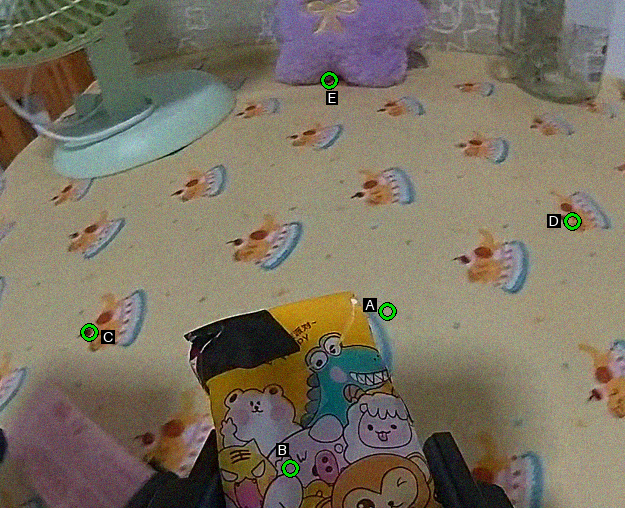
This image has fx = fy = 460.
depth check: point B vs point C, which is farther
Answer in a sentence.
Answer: In this photo, of point B and point C, the more distant one is point C.
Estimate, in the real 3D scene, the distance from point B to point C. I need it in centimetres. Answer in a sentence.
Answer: In the real scene, point B and point C are separated by 15.8 centimetres, point to point.
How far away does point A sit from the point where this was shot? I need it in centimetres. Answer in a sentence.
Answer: The camera sees point A at a depth of 19.5 centimetres.
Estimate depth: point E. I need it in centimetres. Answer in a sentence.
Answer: The range from the camera to point E is 40.3 centimetres.
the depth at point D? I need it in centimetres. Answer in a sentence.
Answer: Seen from the camera, point D lies at a depth of 22.7 centimetres.
